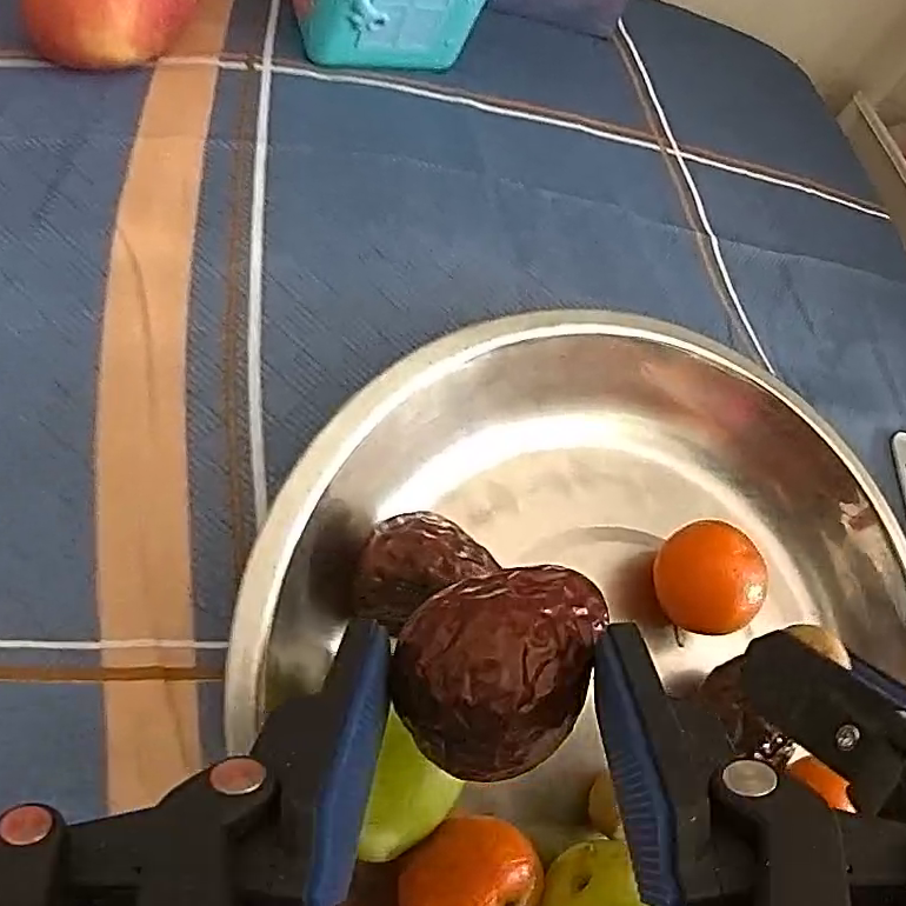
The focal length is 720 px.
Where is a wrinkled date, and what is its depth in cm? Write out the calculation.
Position in the image: (415, 553)
Edge pixels: (353, 600), (464, 531)
Apparent span = √((464 − 353)² + (600 − 531)²) = 131 px
True span ≈ 3.2 cm
Distance from the camera = focal length × true span / apparent span = 720 × 3.2 / 131 = 17.6 cm
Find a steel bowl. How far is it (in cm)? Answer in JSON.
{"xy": [573, 435], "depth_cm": 23.2}
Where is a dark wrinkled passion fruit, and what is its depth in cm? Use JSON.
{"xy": [487, 680], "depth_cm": 11.0}
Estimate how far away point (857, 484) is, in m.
0.237
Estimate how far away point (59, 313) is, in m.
0.184
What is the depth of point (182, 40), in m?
0.249
